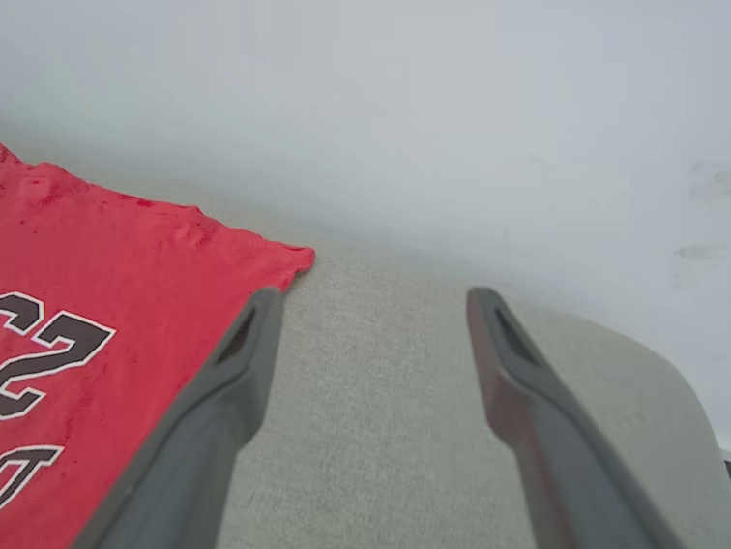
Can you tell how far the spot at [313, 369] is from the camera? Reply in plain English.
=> About 339 millimetres from the camera.
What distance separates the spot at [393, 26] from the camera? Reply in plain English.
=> 467 millimetres, roughly.
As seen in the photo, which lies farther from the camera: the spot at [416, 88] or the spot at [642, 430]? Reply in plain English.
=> The spot at [416, 88], by depth.
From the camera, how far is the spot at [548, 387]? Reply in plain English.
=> Around 78 millimetres.
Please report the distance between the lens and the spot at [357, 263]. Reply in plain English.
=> Looks like 441 millimetres.
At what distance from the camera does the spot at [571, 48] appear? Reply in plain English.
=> Looks like 437 millimetres.
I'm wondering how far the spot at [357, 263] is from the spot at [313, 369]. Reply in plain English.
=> Roughly 132 millimetres.
